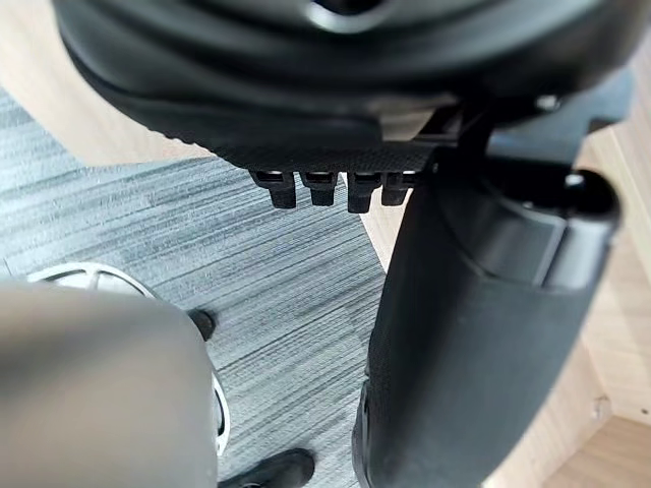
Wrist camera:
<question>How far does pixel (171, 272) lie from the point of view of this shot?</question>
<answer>About 556 millimetres</answer>
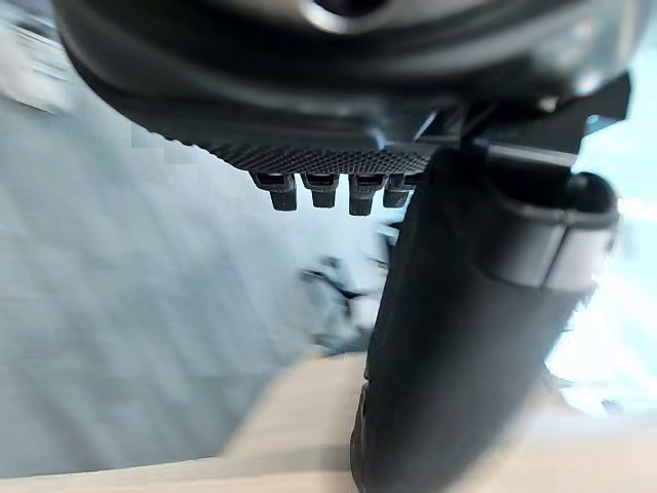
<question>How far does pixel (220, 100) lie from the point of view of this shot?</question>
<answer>About 43 millimetres</answer>
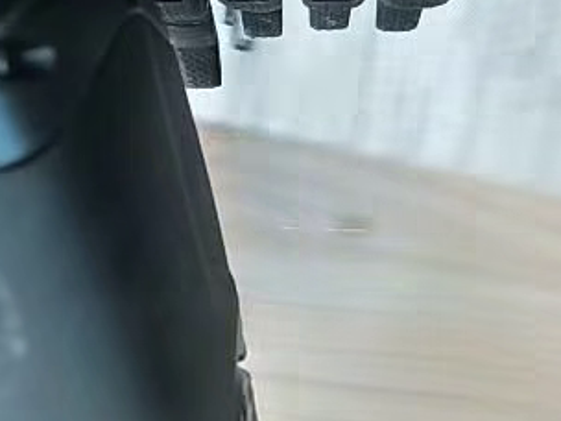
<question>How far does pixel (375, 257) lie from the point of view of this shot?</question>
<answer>About 205 millimetres</answer>
